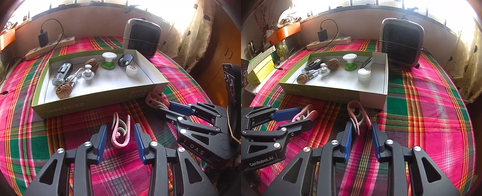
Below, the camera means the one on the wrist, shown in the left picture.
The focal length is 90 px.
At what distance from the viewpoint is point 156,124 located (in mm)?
144

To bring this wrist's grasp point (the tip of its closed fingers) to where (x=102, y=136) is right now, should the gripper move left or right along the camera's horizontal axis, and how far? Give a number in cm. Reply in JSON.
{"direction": "left", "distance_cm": 1.8}

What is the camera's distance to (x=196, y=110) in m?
0.124

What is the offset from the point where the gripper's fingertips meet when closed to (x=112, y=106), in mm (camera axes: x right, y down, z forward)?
(-13, -29, 20)

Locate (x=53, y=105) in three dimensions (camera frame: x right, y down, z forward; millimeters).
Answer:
(-87, 3, 99)

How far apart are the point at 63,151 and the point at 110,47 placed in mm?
348

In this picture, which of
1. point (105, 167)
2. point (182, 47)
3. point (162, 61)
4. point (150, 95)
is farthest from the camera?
point (182, 47)

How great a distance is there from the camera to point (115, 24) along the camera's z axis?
0.385m

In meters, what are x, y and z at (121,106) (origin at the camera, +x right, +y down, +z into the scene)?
(0.002, 0.008, 0.153)

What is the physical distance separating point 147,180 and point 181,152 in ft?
0.227

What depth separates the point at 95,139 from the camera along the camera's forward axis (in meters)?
0.086

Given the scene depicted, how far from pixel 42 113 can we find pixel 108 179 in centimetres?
12.8

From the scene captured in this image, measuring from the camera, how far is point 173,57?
59.0cm

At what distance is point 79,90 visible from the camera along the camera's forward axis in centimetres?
15.8

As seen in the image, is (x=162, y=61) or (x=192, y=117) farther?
(x=162, y=61)

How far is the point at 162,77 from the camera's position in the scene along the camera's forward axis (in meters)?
0.174

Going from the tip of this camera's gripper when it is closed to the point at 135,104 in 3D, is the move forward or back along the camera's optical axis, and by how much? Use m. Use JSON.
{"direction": "forward", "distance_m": 0.031}

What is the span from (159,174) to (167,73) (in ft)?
0.944

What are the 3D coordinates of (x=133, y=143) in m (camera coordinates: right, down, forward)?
(0.018, 0.057, 0.120)

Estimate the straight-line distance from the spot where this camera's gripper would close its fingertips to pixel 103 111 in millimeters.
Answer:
35

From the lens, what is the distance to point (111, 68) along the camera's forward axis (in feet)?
0.691

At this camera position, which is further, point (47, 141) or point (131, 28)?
point (131, 28)

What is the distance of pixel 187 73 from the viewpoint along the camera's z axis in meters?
0.314

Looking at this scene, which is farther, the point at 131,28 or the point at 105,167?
the point at 131,28

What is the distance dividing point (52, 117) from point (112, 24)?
20.84 inches

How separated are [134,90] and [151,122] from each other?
0.060 m

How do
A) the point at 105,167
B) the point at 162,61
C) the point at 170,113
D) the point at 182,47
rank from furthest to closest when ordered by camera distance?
the point at 182,47 → the point at 162,61 → the point at 170,113 → the point at 105,167
